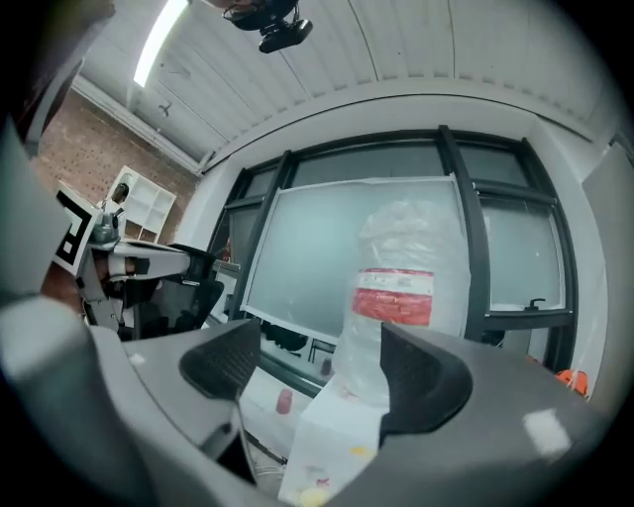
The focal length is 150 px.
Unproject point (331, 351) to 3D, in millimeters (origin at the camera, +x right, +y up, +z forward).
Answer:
(86, -708, 909)

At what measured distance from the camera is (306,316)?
1.007 meters

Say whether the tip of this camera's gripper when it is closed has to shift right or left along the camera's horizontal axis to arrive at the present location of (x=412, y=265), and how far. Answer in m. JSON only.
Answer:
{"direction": "right", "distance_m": 0.178}

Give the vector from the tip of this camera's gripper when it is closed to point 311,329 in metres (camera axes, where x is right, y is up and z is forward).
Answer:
(-0.045, -0.509, 0.857)

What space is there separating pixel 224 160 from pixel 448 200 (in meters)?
2.887

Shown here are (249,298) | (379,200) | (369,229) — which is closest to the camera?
(369,229)

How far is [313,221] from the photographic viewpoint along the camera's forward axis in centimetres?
122.5

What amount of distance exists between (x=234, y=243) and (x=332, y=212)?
4.410 feet

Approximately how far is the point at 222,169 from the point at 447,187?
8.701ft

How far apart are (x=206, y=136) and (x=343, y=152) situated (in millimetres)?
2215

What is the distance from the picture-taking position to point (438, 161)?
98.8 cm

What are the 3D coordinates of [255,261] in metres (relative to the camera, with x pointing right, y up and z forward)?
(-0.604, -0.125, 1.342)

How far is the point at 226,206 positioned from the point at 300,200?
1217 mm

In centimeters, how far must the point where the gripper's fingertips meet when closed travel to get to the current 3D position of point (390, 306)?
20.5

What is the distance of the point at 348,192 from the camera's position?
1168 millimetres

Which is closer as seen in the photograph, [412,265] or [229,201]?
[412,265]

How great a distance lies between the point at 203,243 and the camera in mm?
1672

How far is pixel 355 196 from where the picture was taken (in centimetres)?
113.1

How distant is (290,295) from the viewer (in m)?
1.110

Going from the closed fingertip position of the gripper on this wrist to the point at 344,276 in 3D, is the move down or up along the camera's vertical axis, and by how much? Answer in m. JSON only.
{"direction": "down", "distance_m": 0.135}

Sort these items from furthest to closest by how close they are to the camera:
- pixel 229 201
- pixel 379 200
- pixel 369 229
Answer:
pixel 229 201, pixel 379 200, pixel 369 229

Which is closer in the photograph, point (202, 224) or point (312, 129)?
point (312, 129)

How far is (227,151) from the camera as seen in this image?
186.9cm

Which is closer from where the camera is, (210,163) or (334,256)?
(334,256)

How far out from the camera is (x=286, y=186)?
5.350 feet

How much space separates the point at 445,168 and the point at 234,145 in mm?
2631

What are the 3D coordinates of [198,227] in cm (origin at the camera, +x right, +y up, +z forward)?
(-154.6, 27.6, 160.1)
